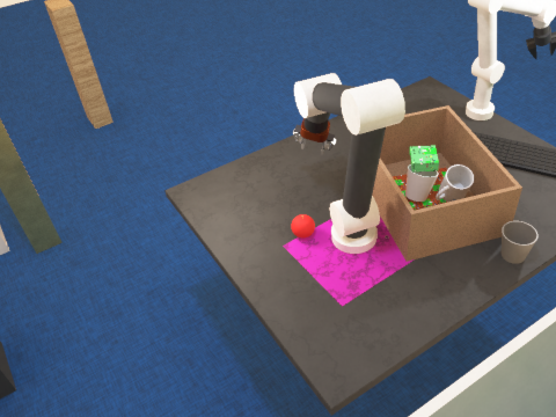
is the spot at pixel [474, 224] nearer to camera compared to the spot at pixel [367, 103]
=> No.
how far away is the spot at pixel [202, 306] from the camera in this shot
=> 2.30 m.
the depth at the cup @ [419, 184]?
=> 1.51 m.
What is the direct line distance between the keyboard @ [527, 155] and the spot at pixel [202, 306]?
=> 1.37 m.
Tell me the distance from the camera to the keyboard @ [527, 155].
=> 1.68 m.
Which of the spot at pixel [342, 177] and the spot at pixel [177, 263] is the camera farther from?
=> The spot at pixel [177, 263].
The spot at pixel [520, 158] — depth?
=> 1.67 m.
